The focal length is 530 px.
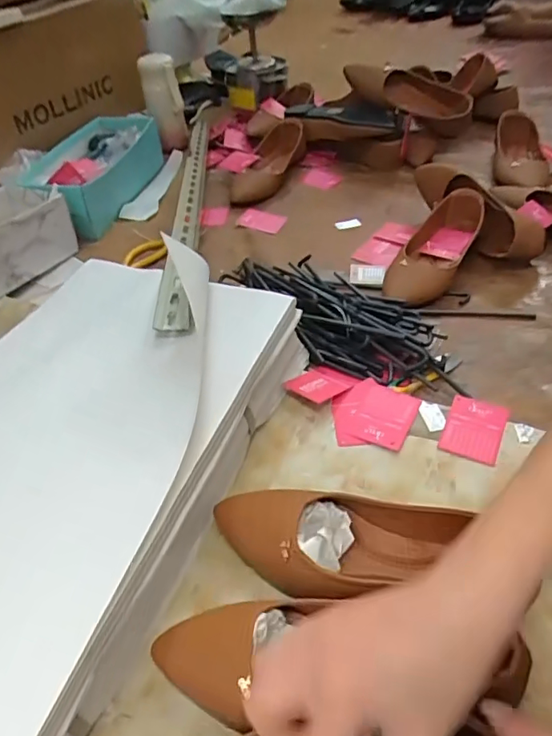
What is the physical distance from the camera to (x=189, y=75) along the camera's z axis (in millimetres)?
1319

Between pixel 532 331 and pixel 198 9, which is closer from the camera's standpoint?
pixel 532 331

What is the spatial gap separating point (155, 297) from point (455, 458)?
0.331m

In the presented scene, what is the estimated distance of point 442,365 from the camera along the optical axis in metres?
0.589

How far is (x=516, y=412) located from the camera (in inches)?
20.91

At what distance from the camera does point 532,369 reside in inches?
22.92

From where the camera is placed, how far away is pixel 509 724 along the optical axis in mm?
267

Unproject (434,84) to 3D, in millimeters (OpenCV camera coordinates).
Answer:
(288, -515, 962)

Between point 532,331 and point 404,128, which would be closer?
point 532,331

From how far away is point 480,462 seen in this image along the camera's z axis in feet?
1.600

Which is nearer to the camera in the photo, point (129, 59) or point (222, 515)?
point (222, 515)

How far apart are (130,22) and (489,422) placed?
100.9cm

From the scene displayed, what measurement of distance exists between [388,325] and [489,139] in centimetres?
69.2

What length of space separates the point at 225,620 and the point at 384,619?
13.9 cm

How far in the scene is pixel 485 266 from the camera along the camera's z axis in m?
0.731

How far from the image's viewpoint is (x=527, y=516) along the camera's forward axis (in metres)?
0.303

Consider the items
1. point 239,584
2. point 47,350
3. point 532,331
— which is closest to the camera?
point 239,584

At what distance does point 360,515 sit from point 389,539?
0.096 ft

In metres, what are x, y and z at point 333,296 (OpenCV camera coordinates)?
(0.069, -0.086, 0.633)

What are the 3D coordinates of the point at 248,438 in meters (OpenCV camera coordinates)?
(-0.027, 0.068, 0.517)

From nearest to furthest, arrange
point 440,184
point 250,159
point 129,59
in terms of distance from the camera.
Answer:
1. point 440,184
2. point 250,159
3. point 129,59

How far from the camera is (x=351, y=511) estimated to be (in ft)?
1.426

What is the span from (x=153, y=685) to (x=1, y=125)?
873 mm
